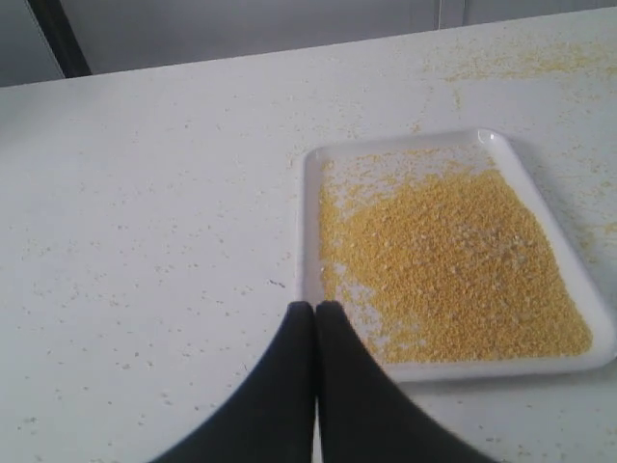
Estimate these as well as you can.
Prompt: Need the farther of the surface at x=513, y=88 and the surface at x=512, y=285 from the camera.
Response: The surface at x=513, y=88

Prompt: What's the camera depth reading for the surface at x=24, y=186?
Response: 498mm

Prompt: Is the surface at x=71, y=405 at a shallower depth than the surface at x=235, y=200? Answer yes or no.
Response: Yes

Prompt: Give me the range from the camera to the surface at x=47, y=417.
Response: 294mm

Prompt: the depth at the surface at x=189, y=169?
Response: 488mm

Prompt: How far from the surface at x=71, y=405 is the surface at x=24, y=186?
Response: 288mm

